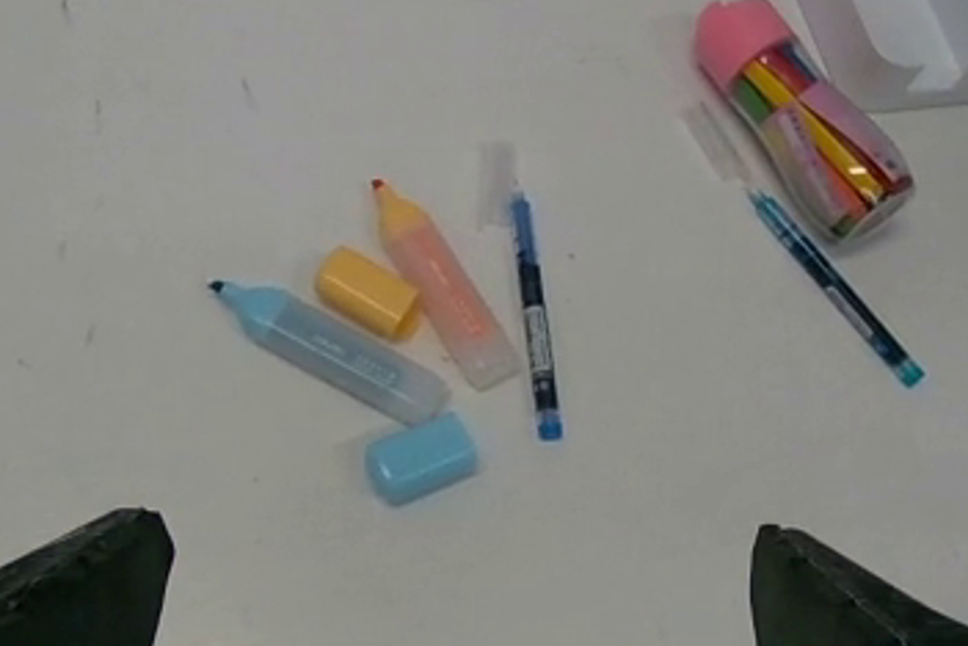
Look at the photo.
Query: How far is the fingertip position from the pen at 776,216? Give it in centimetres. A rough figure will do.
Result: 40
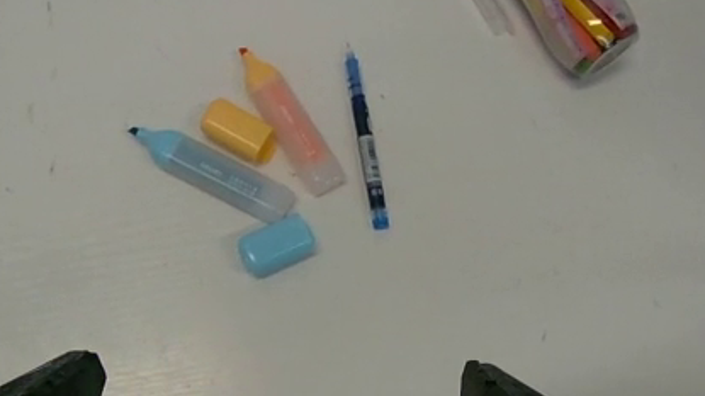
Query: How far is the fingertip position from the light-blue marker at 177,153? Give it in centimetres. A rough figure will do.
Result: 26
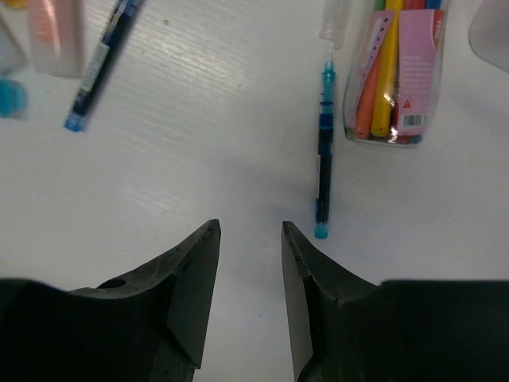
Query: How far is the fingertip position from the pen at 124,12? Give it in centimetres. A rough figure will do.
Result: 14
